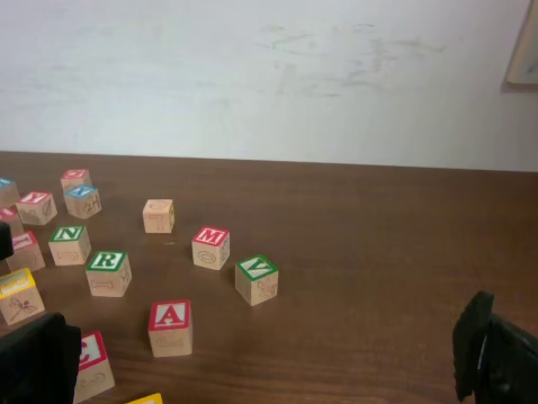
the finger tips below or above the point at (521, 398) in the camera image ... above
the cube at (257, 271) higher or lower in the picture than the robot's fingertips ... higher
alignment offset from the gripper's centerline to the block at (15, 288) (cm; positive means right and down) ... [-20, 12]
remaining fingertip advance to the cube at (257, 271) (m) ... 0.20
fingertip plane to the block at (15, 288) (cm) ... 18
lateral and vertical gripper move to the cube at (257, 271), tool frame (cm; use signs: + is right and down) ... [1, 12]
